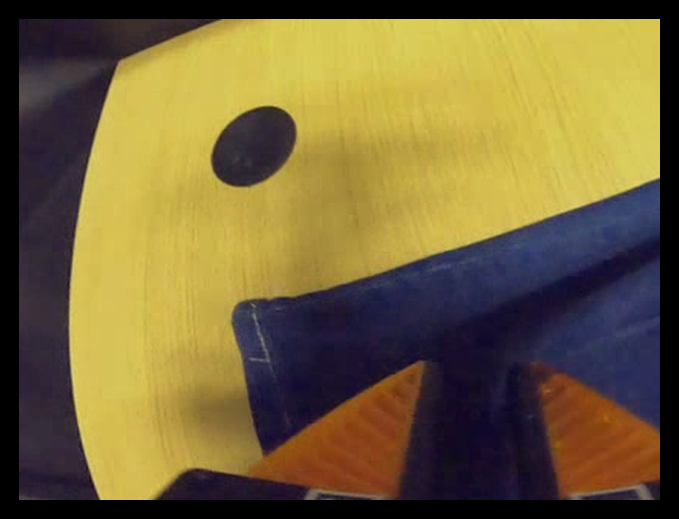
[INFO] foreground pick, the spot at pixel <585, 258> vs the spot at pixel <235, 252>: the spot at pixel <585, 258>
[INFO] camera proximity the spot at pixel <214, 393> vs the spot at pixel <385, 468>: the spot at pixel <385, 468>
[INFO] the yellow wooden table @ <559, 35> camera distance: 21.3 centimetres
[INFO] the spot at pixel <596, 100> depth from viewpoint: 19.9 centimetres
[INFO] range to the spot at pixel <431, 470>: 9.8 centimetres
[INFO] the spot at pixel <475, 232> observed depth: 20.4 centimetres
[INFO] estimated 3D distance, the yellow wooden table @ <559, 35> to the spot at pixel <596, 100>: 5.2 centimetres
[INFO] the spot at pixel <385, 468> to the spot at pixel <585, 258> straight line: 13.0 centimetres
